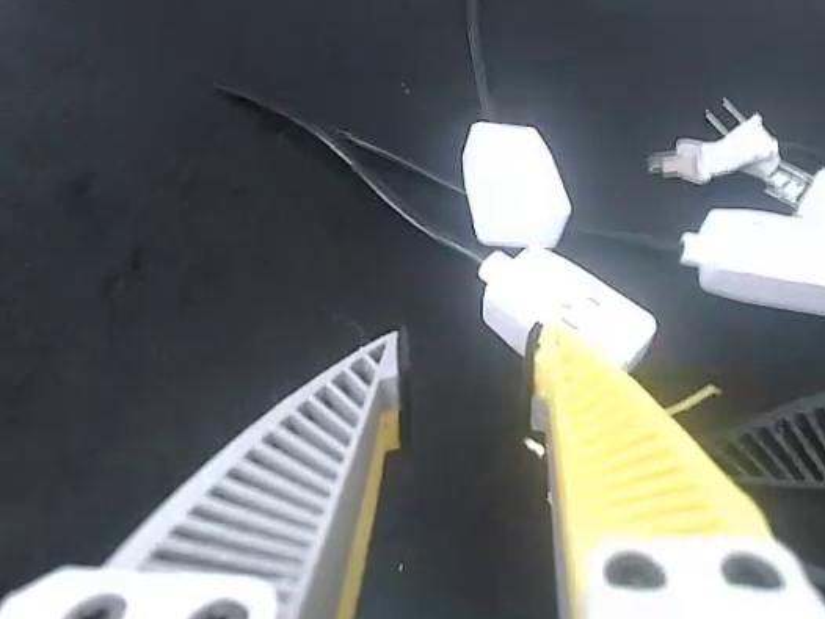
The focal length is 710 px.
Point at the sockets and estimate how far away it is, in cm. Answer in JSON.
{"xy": [515, 182], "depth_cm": 23.5}
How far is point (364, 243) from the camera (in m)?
0.24
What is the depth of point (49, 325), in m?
0.20
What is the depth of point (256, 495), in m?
0.09
